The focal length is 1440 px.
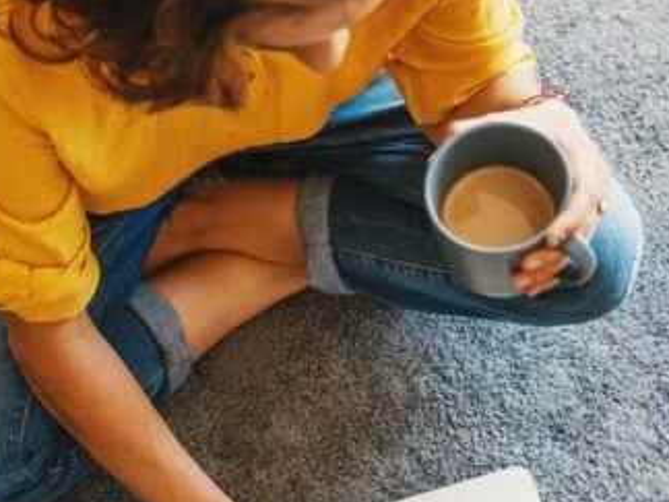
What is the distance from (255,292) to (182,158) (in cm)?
26

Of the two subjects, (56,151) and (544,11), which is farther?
(544,11)

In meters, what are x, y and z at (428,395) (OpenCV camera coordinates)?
(0.08, 0.13, 1.29)

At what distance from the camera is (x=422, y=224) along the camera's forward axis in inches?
45.8

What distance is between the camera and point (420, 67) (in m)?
1.07

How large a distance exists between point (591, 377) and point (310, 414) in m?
0.25

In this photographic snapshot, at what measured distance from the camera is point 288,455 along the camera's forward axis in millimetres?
1273

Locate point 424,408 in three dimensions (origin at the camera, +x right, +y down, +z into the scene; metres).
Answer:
(0.08, 0.14, 1.29)

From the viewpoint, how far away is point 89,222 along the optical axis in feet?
3.65

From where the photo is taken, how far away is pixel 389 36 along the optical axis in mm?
1003

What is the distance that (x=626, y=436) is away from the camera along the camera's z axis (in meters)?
1.29

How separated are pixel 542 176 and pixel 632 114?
1.53ft

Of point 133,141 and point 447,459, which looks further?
point 447,459

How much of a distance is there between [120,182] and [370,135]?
26 centimetres

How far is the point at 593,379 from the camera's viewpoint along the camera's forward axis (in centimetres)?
130

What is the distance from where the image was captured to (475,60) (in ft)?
3.45

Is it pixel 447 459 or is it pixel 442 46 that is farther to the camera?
pixel 447 459

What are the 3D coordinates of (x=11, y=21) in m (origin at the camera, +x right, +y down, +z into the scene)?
(-0.18, -0.13, 0.82)

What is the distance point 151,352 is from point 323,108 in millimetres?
280

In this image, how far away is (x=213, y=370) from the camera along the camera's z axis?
4.23 ft

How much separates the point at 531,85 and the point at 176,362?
14.7 inches
